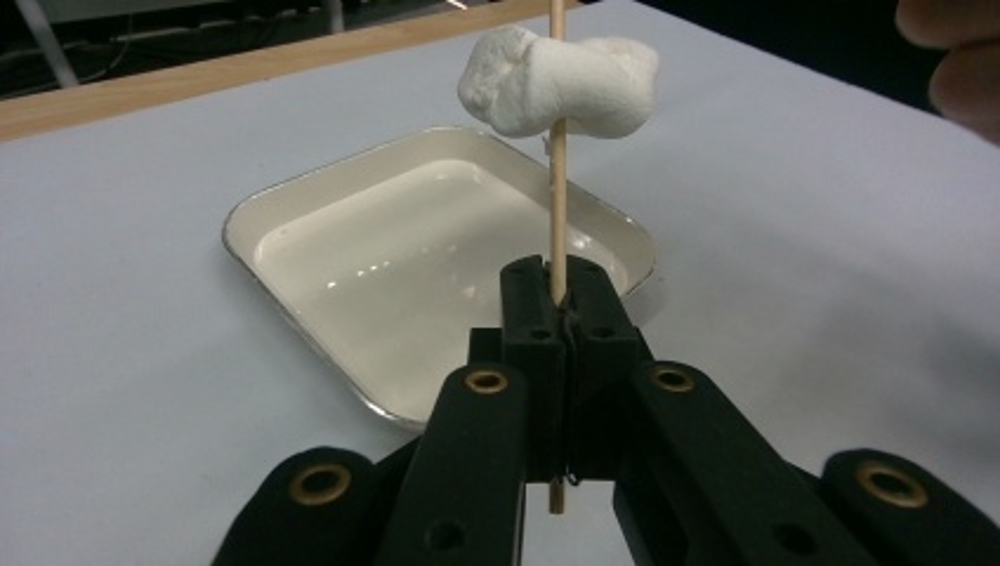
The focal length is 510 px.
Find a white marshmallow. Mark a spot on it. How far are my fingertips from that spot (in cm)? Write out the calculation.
Where the fingertips would meet: pixel (543, 317), depth ≈ 11.4 cm
White marshmallow: pixel (536, 81), depth ≈ 10.1 cm
Forward = object depth - fingertip depth = 10.1 - 11.4 = -1.3 cm
Right of the fingertips ≈ -0.2 cm
Down from the fingertips ≈ -4.8 cm
Total distance = √(forward² + right² + down²) = √((-1.3)² + (-0.2)² + (-4.8)²) = 5.0 cm
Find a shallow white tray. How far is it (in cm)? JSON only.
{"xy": [376, 241], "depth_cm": 24.3}
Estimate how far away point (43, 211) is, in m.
0.239
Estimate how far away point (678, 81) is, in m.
0.412
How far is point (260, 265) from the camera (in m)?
0.225
